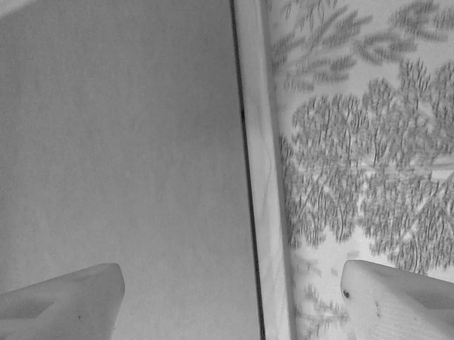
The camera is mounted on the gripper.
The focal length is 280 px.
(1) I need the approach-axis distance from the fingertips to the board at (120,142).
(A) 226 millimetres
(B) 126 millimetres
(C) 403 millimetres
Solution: B
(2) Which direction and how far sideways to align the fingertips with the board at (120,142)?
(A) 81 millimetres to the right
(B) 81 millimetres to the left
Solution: B
